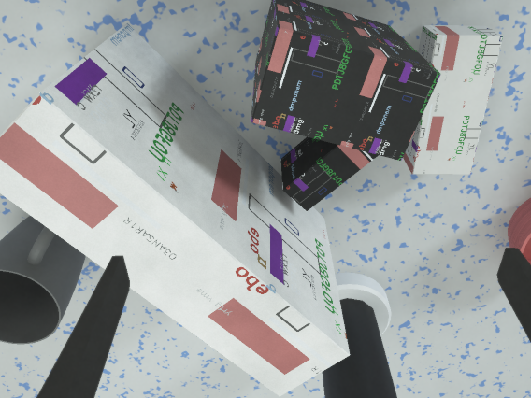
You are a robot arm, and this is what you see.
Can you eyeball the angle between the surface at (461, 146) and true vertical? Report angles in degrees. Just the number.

90

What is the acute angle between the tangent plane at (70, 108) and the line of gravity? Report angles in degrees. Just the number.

0

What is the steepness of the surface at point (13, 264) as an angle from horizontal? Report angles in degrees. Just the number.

89

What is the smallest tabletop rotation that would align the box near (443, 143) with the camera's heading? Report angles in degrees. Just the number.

0

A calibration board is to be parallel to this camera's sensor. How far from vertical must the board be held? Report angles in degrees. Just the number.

59

